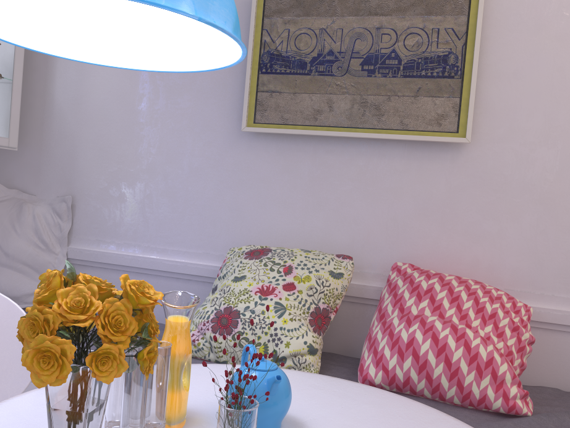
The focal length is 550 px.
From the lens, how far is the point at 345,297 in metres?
2.37

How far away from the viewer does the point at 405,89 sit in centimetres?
224

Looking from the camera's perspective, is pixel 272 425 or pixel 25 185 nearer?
pixel 272 425

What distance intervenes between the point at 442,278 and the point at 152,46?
1.32 m

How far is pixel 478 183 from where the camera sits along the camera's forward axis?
2.23m

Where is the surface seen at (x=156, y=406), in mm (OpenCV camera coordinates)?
(-246, 368, 1050)

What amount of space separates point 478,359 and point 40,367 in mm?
1402

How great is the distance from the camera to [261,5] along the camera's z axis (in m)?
2.41

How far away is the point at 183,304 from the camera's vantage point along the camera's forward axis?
1.19 m

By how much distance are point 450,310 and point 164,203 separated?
1407 mm

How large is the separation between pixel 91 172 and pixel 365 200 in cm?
137

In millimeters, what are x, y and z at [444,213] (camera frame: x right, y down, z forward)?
(657, -1, 2266)

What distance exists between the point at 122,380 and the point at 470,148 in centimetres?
170

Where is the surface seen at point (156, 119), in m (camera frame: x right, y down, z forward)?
(-0.62, -0.46, 2.63)

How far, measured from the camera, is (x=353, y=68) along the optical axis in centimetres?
230

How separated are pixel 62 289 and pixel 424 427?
2.78 feet

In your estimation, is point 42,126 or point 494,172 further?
point 42,126

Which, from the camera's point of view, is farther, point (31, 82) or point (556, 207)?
point (31, 82)

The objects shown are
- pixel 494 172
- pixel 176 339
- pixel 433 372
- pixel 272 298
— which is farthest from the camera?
pixel 494 172

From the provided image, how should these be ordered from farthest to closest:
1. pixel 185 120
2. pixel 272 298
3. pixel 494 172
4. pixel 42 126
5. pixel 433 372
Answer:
pixel 42 126 > pixel 185 120 > pixel 494 172 > pixel 272 298 > pixel 433 372

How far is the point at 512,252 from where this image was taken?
7.19 ft

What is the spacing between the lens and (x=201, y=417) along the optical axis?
46.7 inches

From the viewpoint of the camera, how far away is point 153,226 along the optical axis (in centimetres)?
264
